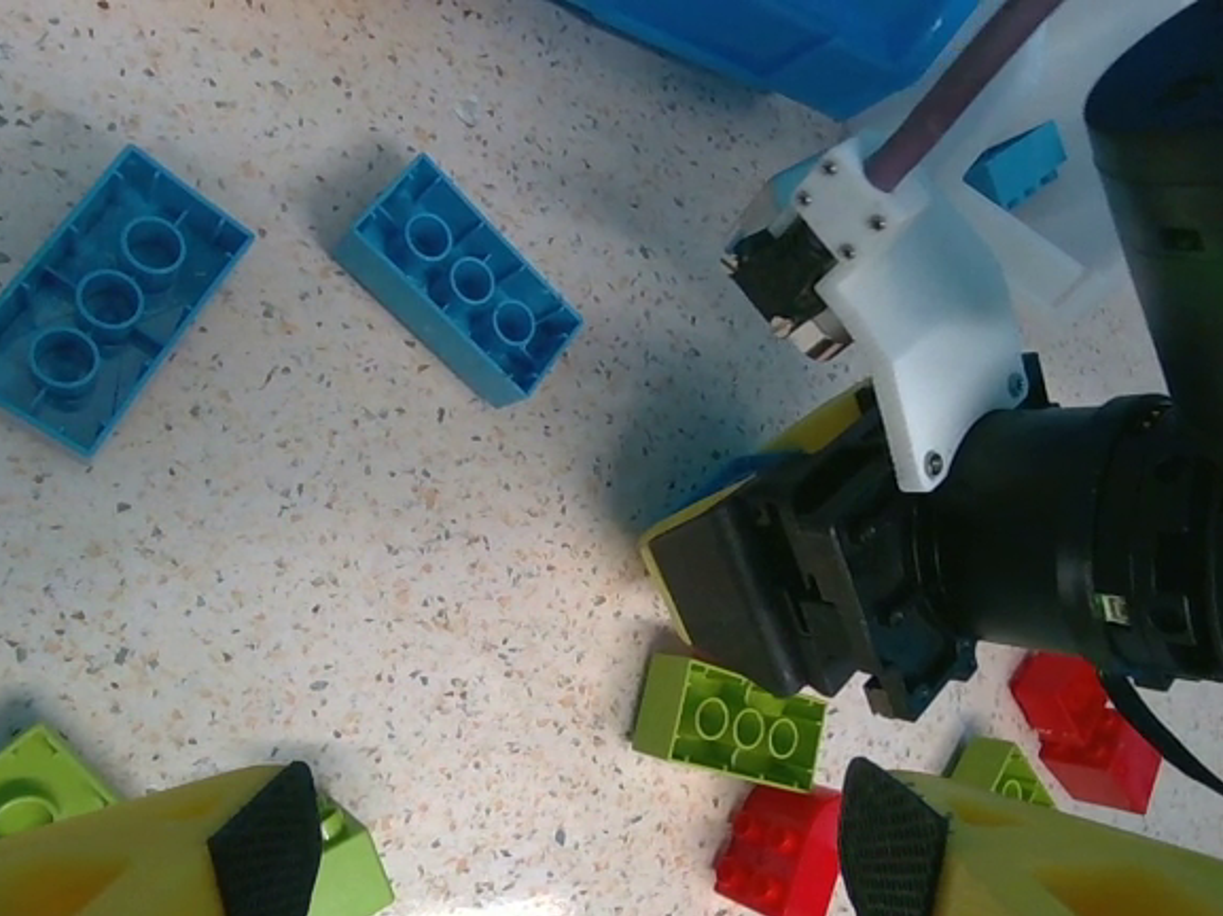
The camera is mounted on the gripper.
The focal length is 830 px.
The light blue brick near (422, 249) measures 4 cm across.
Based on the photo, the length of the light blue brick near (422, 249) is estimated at 6 cm.
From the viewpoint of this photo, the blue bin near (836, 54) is 26 cm away.
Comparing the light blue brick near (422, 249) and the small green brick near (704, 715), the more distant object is the small green brick.
